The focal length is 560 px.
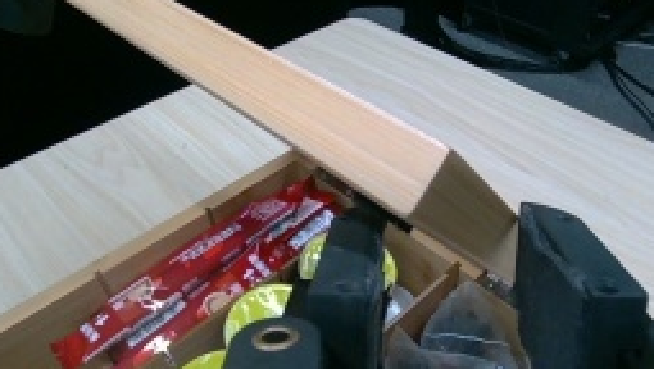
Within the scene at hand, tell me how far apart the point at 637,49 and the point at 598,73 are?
25.3 centimetres

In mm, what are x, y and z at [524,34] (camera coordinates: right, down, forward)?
(643, -489, 1764)

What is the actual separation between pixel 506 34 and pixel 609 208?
4.998 feet

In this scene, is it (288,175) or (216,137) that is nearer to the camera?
(288,175)

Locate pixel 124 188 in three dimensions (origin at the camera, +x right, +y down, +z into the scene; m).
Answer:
(-0.166, 0.004, 0.491)

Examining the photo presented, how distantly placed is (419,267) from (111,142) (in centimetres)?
34.5

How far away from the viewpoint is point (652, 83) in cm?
169.0

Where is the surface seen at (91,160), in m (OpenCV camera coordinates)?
(-0.206, -0.021, 0.526)

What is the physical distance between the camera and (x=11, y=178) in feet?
1.690

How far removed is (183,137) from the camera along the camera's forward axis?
542mm

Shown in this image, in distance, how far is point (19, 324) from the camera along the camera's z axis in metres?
0.299

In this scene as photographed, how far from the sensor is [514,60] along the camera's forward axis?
1777 millimetres

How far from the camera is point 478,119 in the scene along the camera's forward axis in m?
0.528

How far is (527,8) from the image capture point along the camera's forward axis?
1.702m

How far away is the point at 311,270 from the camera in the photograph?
0.299m

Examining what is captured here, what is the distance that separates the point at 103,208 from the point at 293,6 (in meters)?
1.167

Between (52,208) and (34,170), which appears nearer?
(52,208)

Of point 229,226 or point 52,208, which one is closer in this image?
point 229,226

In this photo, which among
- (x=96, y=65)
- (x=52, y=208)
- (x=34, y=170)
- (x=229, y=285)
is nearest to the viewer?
(x=229, y=285)

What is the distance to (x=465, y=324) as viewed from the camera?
269 mm

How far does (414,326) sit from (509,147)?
0.868 feet

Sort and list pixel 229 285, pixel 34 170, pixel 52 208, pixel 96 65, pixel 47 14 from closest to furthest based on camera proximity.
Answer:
1. pixel 47 14
2. pixel 229 285
3. pixel 52 208
4. pixel 34 170
5. pixel 96 65

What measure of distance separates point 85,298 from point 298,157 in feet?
0.495
